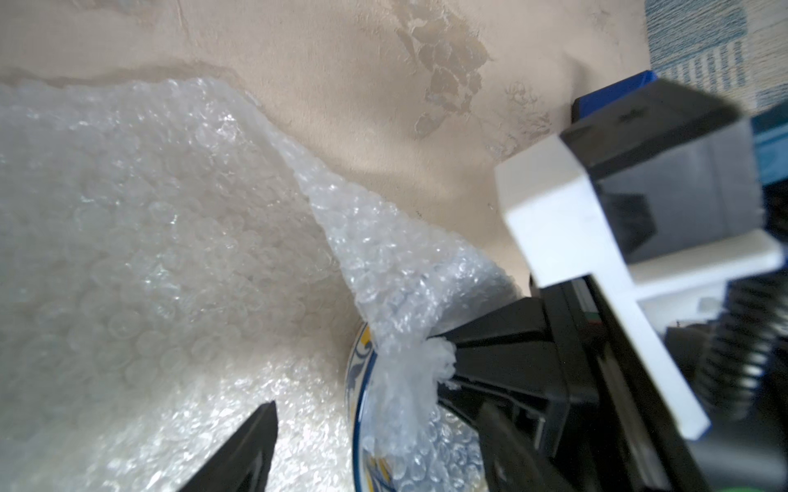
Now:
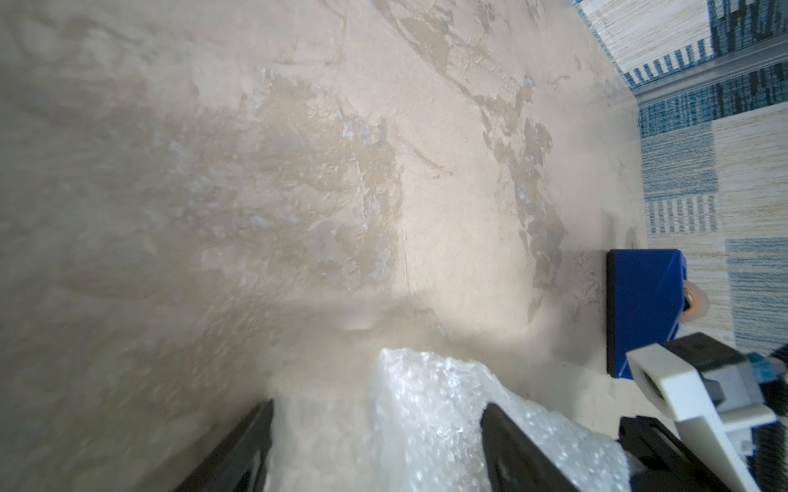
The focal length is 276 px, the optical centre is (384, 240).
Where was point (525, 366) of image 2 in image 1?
[419, 187]
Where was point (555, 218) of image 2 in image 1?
[465, 34]
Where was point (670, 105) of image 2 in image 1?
out of view
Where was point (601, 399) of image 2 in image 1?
hidden
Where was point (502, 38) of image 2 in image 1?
out of view
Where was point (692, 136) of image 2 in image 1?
out of view
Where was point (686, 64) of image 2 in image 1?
out of view
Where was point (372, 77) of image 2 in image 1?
out of view
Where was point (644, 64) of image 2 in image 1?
out of view
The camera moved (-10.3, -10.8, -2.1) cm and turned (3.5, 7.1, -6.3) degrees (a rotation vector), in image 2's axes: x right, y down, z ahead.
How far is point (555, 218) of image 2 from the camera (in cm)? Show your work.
Same point in image 1: (465, 34)
Lens distortion: small, but non-square pixels can throw off triangulation
Depth ~ 24.4 cm
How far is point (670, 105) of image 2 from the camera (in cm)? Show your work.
Same point in image 1: out of view, so can't triangulate
Depth ~ 57.1 cm
